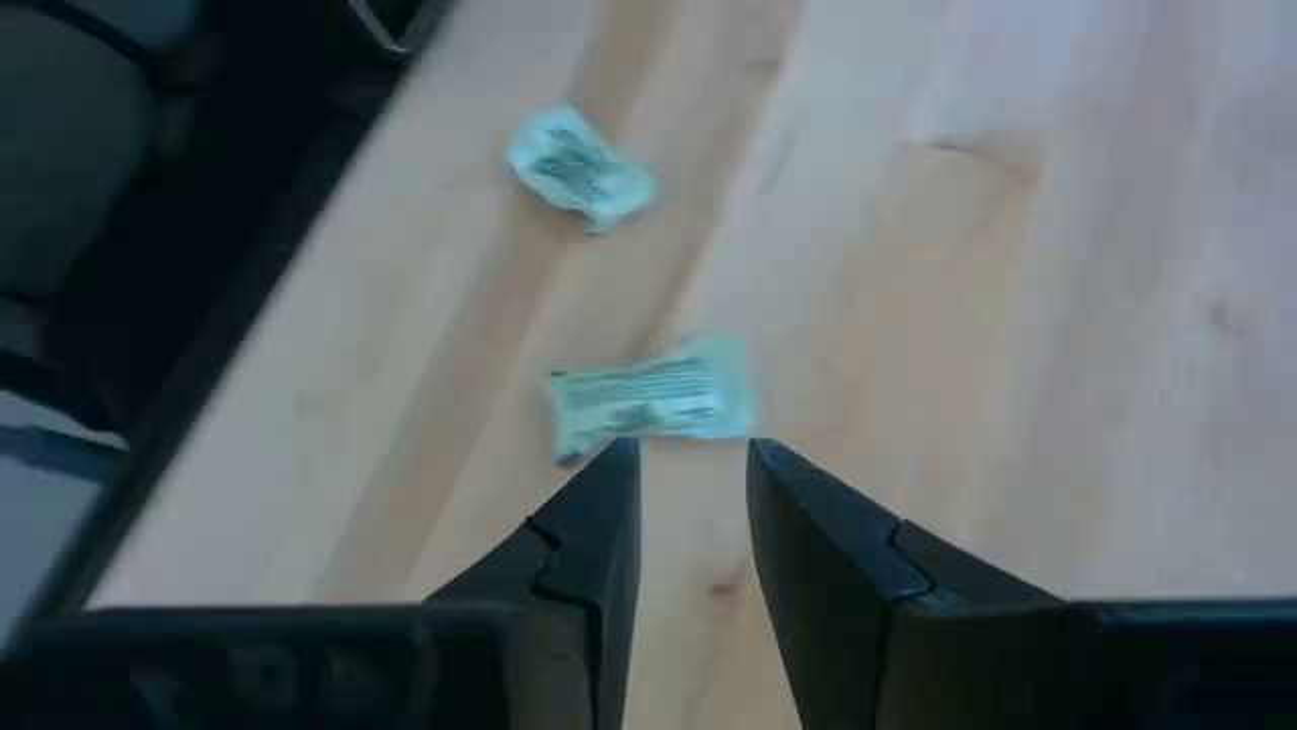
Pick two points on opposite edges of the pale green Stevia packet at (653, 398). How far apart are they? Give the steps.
Real size ≈ 5.6 cm
Edge pixels: (556, 415), (748, 382)
Size in pixels = √((748 − 556)² + (415 − 382)²) = 195 px
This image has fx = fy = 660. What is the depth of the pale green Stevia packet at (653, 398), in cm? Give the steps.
Depth = focal length × real size / size in pixels = 660 × 5.6 / 195 = 19.0 cm
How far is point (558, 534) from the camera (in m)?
0.07
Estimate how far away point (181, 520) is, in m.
0.21
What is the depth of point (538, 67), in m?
0.25
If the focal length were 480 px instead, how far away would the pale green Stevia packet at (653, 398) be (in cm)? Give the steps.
Depth = focal length × real size / size in pixels = 480 × 5.6 / 195 = 13.8 cm
